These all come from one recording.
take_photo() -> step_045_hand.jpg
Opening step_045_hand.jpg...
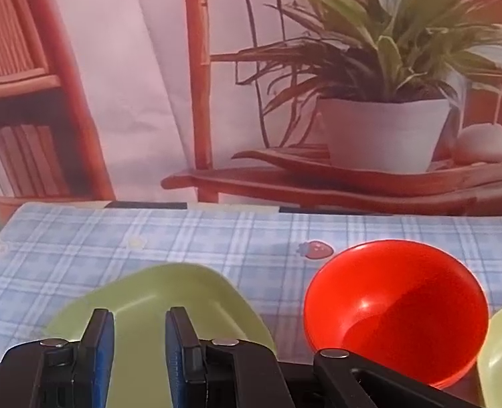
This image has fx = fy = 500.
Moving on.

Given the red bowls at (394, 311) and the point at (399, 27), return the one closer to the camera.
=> red bowls at (394, 311)
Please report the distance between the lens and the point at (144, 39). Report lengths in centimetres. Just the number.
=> 49.1
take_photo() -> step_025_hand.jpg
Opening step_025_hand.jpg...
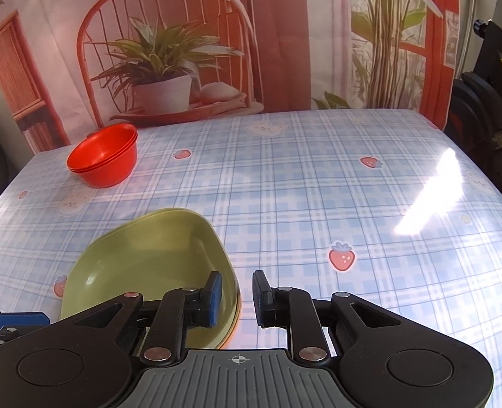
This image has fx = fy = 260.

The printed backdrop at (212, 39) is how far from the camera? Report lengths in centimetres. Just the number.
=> 47.3
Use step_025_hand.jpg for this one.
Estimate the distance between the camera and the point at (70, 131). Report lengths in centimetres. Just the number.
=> 60.0
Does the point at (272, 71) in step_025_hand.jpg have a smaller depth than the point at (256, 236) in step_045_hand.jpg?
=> no
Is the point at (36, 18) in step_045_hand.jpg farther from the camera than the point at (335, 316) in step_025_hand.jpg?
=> yes
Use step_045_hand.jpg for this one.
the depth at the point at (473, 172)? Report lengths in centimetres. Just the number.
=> 54.5
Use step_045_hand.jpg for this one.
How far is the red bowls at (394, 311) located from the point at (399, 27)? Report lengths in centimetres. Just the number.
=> 26.7
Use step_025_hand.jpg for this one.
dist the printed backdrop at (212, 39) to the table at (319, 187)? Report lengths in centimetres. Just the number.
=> 39.8
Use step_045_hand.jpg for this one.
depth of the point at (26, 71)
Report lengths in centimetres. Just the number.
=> 51.6
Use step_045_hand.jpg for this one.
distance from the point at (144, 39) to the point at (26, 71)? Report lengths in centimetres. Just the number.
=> 14.8
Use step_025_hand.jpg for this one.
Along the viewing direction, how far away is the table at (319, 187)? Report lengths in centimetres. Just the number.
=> 30.8
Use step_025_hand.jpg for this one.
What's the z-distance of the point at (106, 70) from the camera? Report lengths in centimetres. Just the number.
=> 49.8
